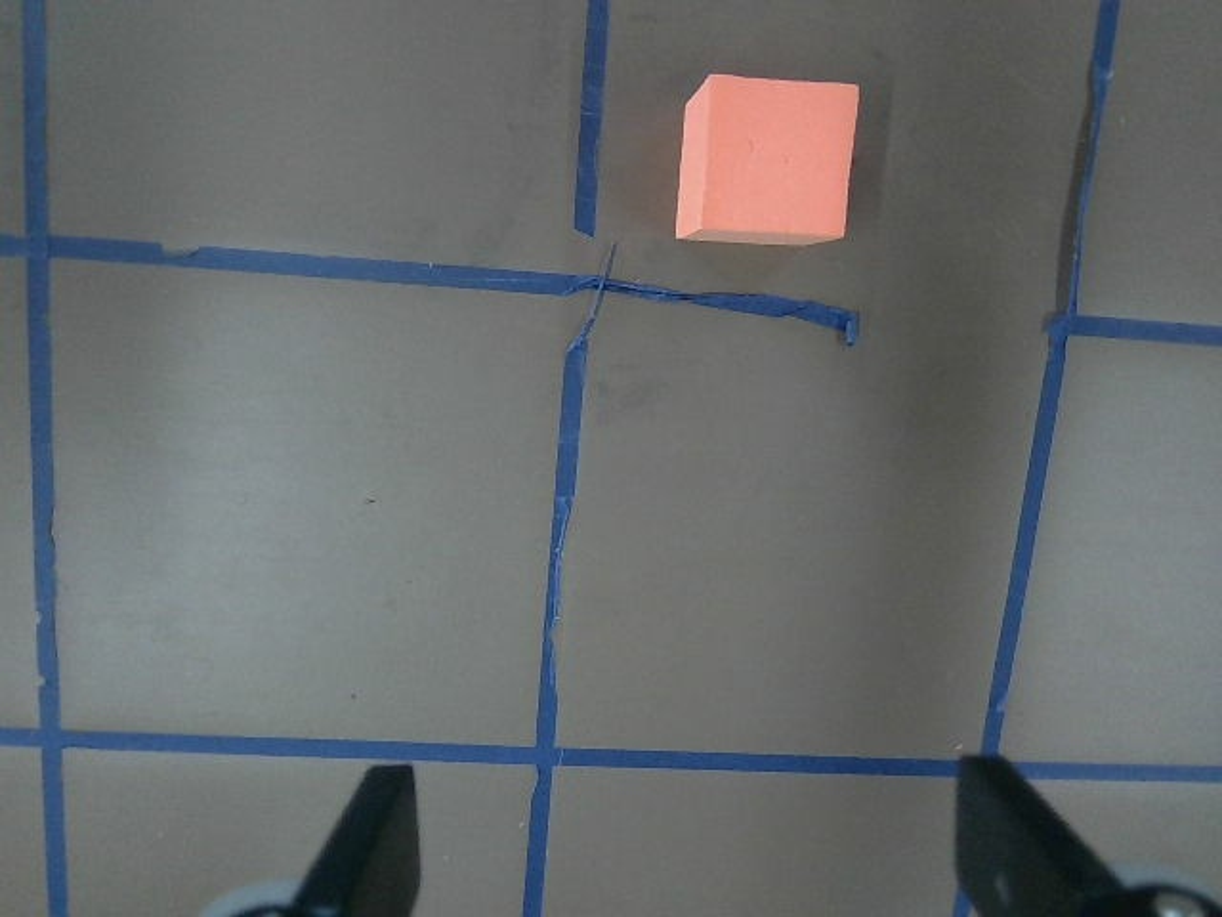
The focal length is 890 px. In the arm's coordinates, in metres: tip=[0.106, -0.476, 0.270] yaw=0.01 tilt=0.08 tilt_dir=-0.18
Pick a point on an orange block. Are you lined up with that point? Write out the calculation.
Orange block: at (766, 142)
Where the gripper would land: (598, 511)
Offset right in the image: about 0.068 m
Offset up in the image: about 0.160 m
Image right, in the arm's axes = (cos(yaw), sin(yaw)) = (cos(0.01), sin(0.01)) = (1.000, 0.010)
Image up, in the arm's axes = (-sin(yaw), cos(yaw)) = (-0.010, 1.000)
Move = offset right * image right + offset up * image up = 0.068 * (1.000, 0.010) + 0.160 * (-0.010, 1.000) = (0.066, 0.161) m
New position = tip + move = (0.106, -0.476) + (0.066, 0.161) = (0.172, -0.315) m
Distance to move = sqrt(0.066^2 + 0.161^2) = 0.174 m
Lined up (within 0.02 m)? 0.174 >= 0.02, so no
